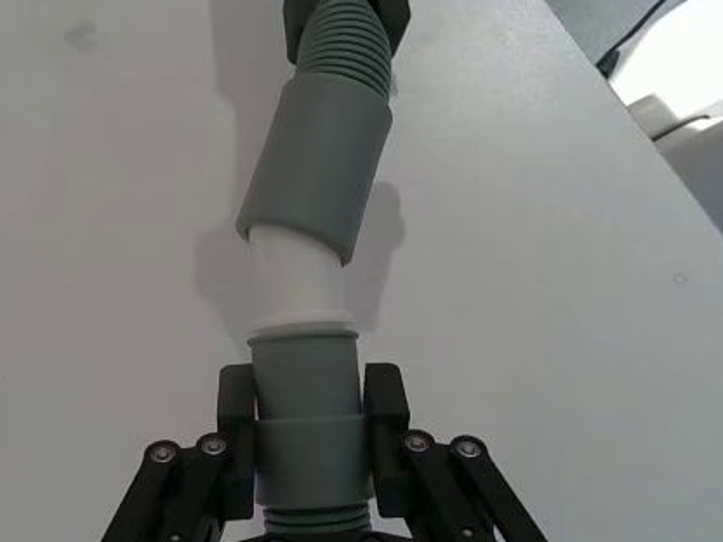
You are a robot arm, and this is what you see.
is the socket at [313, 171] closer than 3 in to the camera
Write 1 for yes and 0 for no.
0

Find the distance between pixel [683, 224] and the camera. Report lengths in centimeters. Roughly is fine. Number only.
30

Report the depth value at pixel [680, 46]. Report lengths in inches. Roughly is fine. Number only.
32

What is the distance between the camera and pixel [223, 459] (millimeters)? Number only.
128

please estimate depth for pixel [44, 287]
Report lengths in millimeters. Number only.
279

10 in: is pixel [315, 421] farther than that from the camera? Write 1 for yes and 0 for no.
0

